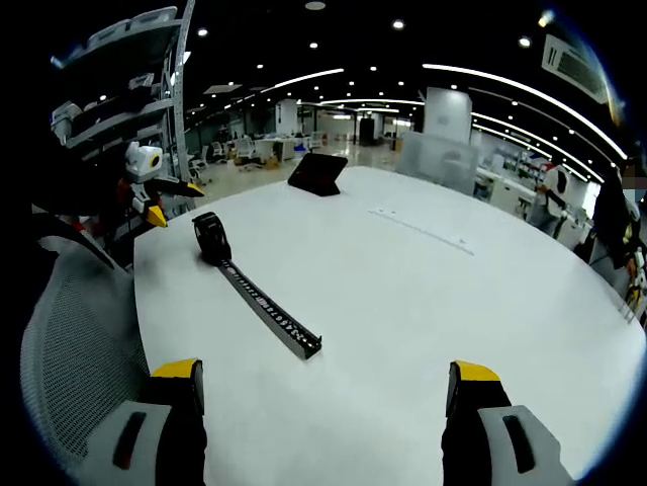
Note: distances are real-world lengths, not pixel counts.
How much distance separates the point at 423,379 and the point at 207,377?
0.235 m

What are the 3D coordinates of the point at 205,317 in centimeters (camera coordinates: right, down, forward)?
(-16.4, 8.1, 25.4)

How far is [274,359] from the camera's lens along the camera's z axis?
212 millimetres

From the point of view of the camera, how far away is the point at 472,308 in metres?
0.266

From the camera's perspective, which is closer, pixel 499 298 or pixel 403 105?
pixel 499 298

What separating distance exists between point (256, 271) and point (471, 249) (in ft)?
1.472

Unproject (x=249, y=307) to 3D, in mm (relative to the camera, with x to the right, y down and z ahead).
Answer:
(-104, 67, 275)

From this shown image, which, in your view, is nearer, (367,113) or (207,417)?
(207,417)

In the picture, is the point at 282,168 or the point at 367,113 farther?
the point at 367,113

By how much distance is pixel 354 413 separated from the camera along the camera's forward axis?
163mm

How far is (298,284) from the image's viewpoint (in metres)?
0.314

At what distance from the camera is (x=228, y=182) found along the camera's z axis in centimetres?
338.3

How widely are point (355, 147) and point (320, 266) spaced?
18.884 ft

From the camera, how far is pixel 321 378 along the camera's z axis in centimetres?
19.6

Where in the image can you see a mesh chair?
(70, 333)

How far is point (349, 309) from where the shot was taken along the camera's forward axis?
0.901 ft

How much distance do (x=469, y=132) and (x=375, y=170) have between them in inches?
188.35

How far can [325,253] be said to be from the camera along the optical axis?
0.381m
